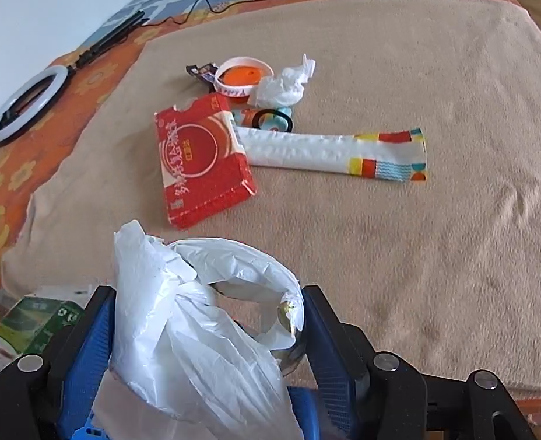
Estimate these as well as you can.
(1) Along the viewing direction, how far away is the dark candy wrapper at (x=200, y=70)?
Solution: 45.1 centimetres, roughly.
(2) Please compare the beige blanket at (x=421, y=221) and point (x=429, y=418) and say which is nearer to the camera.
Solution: Going with point (x=429, y=418).
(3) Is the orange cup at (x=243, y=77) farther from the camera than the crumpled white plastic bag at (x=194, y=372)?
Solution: Yes.
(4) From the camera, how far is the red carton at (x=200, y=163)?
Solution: Maybe 31.3 centimetres.
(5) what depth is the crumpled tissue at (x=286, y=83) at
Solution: Somewhere near 33.3 centimetres.
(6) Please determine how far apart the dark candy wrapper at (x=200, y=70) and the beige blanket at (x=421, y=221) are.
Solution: 35.1 centimetres
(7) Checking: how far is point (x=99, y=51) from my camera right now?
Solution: Depth: 68.7 centimetres.
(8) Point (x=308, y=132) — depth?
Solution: Roughly 33.9 centimetres from the viewpoint.
